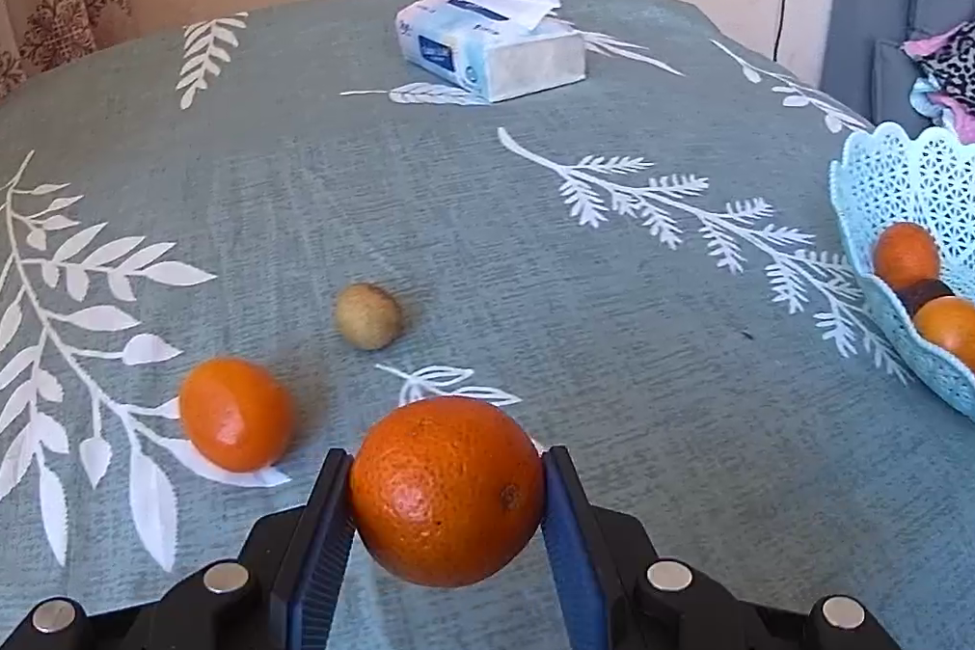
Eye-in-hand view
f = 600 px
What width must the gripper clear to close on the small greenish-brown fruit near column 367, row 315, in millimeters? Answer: About 28 millimeters
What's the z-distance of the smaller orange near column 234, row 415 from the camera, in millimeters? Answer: About 178 millimeters
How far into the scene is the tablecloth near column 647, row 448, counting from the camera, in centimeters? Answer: About 19.4 centimeters
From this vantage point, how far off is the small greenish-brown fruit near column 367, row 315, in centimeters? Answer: About 22.0 centimeters
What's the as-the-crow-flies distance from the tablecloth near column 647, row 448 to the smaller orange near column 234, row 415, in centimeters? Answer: About 13.8 centimeters
